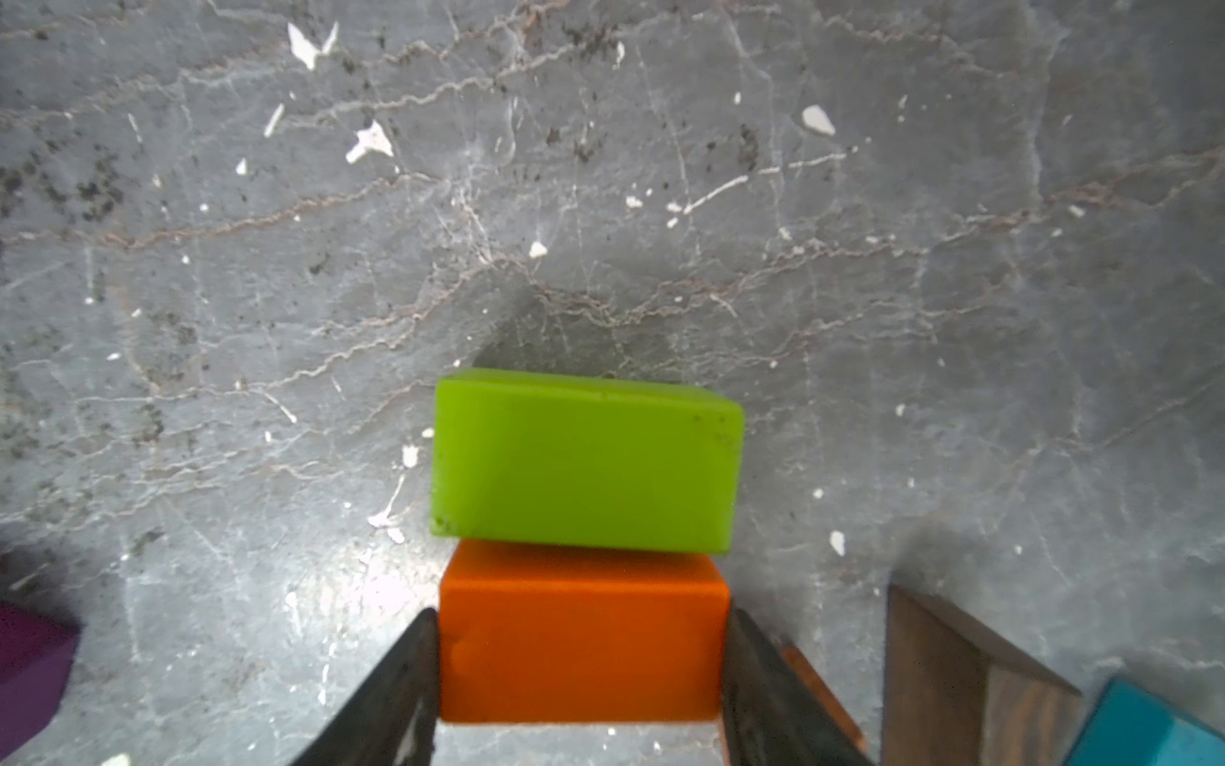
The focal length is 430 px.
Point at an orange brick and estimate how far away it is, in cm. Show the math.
Location: (584, 636)
Edges: (439, 630), (723, 645)
Apparent size = sqrt((723 - 439)^2 + (645 - 630)^2) = 284 px
Physical size: about 5.7 cm
Distance = focal length * physical size / apparent size = 430 * 5.7 / 284 = 8.6 cm
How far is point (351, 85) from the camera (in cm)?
10.2
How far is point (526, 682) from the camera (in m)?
0.09
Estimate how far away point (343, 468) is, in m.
0.11
